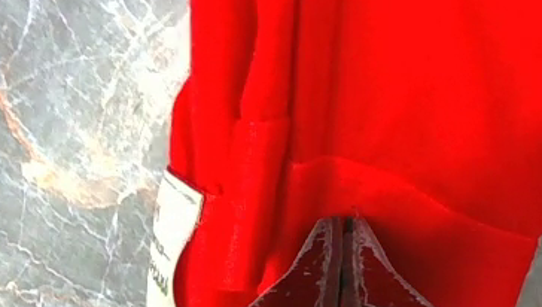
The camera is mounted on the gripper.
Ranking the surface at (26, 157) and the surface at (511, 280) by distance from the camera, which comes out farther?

the surface at (26, 157)

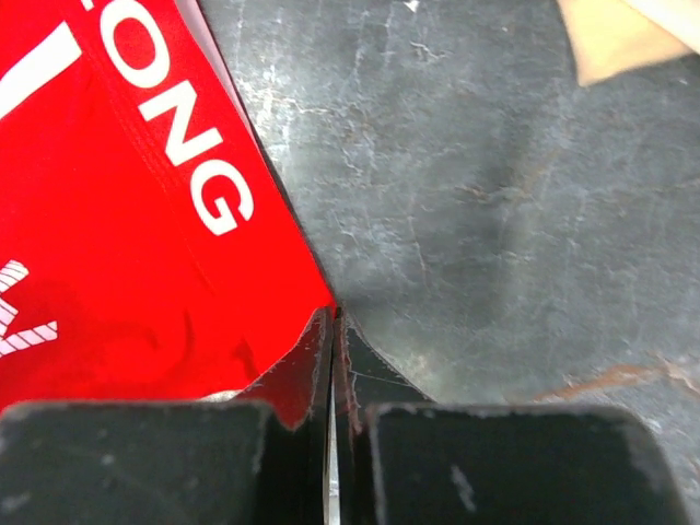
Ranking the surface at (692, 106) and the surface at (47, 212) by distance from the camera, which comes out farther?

the surface at (47, 212)

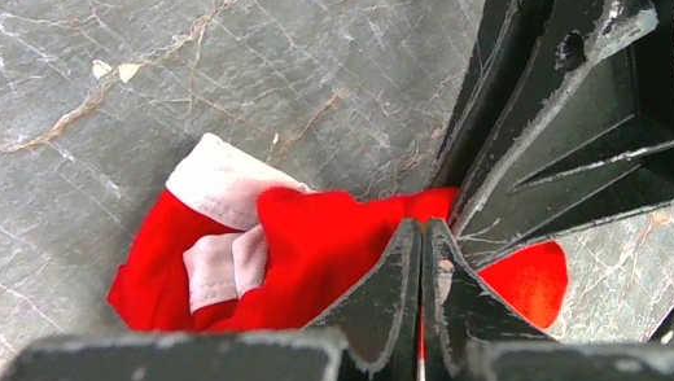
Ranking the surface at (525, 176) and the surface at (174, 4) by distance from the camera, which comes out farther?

the surface at (174, 4)

